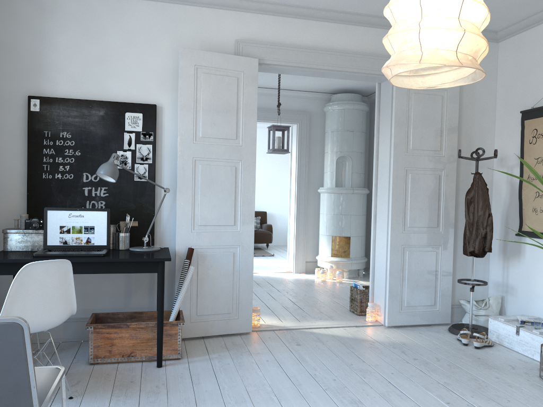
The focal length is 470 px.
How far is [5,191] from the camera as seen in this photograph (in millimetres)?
3608

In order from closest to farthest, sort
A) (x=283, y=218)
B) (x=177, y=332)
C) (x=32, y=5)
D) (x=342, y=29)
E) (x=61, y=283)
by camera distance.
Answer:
(x=61, y=283)
(x=177, y=332)
(x=32, y=5)
(x=342, y=29)
(x=283, y=218)

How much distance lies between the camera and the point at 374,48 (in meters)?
4.29

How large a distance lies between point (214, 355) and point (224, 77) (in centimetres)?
220

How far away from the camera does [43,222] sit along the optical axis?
334 cm

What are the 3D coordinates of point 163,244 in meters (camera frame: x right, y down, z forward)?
(-0.90, 0.27, 3.91)

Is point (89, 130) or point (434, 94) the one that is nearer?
point (89, 130)

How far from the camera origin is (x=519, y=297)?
428 centimetres

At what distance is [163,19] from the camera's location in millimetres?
3837

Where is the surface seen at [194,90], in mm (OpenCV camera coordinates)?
(-614, -972, 3766)

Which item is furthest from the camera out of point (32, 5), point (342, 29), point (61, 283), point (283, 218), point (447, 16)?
point (283, 218)

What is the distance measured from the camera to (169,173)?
3.90m

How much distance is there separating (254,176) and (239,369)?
1.58 meters

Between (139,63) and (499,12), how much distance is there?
10.1 feet

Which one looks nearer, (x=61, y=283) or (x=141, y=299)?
(x=61, y=283)

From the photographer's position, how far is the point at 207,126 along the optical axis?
381 centimetres

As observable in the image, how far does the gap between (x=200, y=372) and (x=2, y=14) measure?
3.03m

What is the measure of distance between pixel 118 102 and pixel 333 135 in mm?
3892

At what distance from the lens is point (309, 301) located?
5.38 m

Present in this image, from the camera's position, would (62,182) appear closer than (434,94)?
Yes

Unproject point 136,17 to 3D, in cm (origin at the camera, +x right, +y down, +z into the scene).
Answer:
(-109, -157, 379)

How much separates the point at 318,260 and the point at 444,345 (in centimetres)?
338

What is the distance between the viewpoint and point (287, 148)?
5.53 meters
